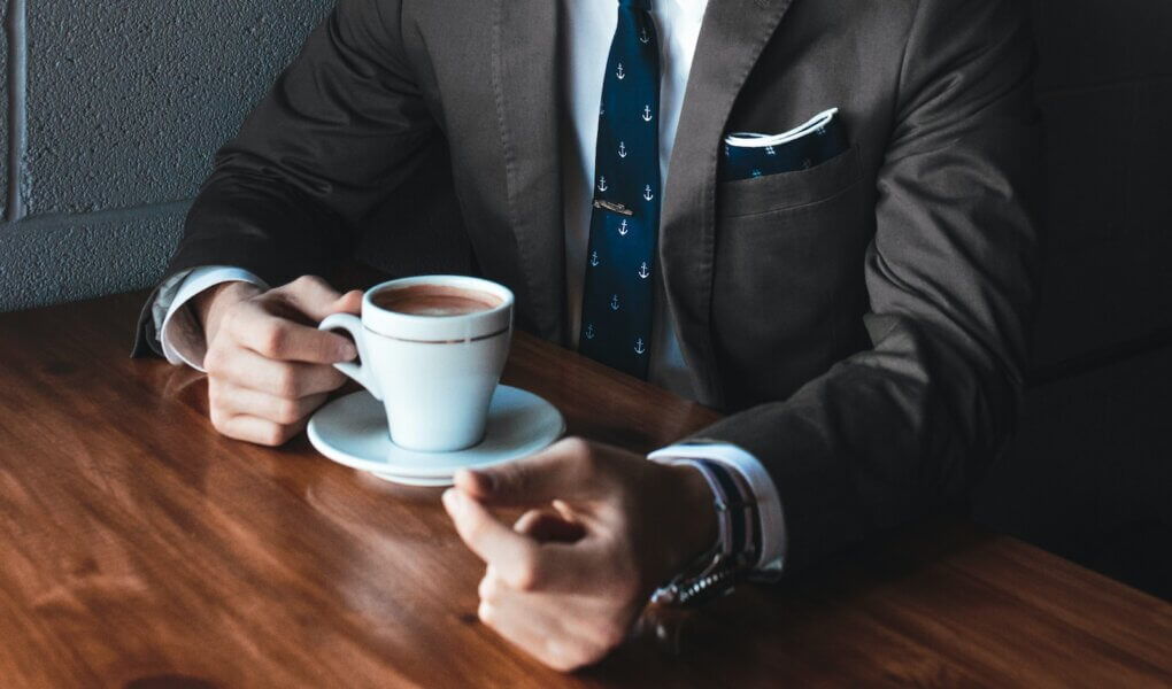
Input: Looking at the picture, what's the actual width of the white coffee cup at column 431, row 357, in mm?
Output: About 98 mm across.
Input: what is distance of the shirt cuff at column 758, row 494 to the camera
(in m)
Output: I'd say 1.035 m.
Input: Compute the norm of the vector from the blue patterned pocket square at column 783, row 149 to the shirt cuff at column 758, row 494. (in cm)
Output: 35.7 cm
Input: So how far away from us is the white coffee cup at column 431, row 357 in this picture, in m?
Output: Roughly 1.084 m.
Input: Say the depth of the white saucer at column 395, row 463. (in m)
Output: That's 1.090 m.
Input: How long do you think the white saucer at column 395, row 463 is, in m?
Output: It's 0.147 m long.
